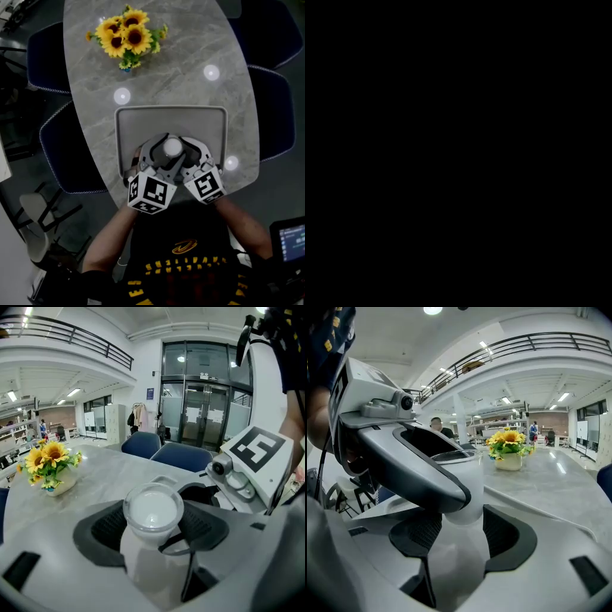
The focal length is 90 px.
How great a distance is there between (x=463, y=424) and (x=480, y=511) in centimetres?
325.7

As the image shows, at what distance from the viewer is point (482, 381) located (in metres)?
2.114

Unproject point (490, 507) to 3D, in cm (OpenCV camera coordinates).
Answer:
(2.5, 3.9, 6.5)

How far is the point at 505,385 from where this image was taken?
7.919 ft

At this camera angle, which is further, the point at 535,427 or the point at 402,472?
the point at 535,427

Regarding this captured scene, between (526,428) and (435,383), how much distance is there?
13.757 ft

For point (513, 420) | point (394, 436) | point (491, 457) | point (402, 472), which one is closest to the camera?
point (402, 472)

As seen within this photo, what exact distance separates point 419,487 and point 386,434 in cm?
6.8

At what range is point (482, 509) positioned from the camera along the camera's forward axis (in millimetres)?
72

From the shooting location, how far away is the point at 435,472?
75mm

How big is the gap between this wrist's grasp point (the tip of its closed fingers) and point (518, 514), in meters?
0.145

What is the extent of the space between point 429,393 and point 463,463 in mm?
5351

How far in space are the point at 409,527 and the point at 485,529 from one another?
0.200 ft

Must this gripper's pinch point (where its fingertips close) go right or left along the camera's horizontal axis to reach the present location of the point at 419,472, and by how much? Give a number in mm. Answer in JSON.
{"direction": "left", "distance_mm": 26}

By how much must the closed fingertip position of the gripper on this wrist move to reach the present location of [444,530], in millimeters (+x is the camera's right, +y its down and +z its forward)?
(-25, 86, 43)

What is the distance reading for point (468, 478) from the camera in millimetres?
62

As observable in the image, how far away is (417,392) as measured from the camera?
4.191m

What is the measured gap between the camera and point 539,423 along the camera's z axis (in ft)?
14.717

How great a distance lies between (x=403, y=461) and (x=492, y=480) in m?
0.322

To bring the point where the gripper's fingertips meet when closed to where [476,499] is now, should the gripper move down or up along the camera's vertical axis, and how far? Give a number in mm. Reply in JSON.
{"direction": "up", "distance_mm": 23}

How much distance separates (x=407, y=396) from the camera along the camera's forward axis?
11.1cm

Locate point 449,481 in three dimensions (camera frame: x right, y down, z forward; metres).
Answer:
(-0.009, 0.019, 0.076)

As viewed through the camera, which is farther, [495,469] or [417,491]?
[495,469]

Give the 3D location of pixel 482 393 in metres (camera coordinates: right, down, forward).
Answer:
(0.886, -2.611, 3.003)

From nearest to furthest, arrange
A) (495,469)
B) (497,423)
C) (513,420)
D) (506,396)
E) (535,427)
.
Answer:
(495,469)
(513,420)
(497,423)
(506,396)
(535,427)

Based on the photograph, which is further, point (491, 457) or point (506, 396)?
point (506, 396)

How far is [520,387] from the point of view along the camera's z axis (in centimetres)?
240.3
